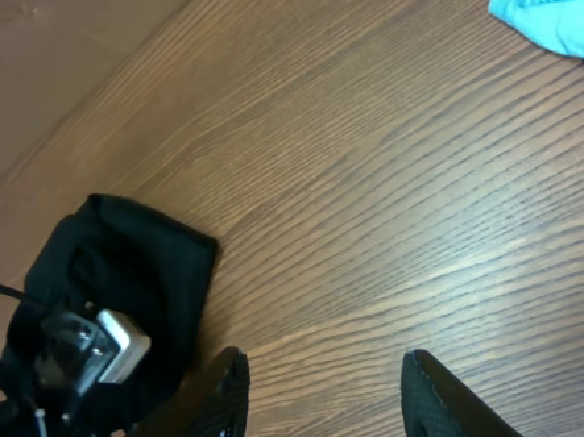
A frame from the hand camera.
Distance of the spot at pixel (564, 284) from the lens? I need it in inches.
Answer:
10.6 in.
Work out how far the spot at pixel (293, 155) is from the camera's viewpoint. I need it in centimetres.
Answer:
39.0 cm.
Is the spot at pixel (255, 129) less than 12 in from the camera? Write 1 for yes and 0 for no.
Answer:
0
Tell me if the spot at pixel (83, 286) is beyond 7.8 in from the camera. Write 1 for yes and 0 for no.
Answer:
1
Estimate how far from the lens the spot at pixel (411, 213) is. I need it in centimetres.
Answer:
32.8 cm.
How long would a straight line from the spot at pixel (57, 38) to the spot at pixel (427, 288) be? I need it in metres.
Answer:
0.448 m.
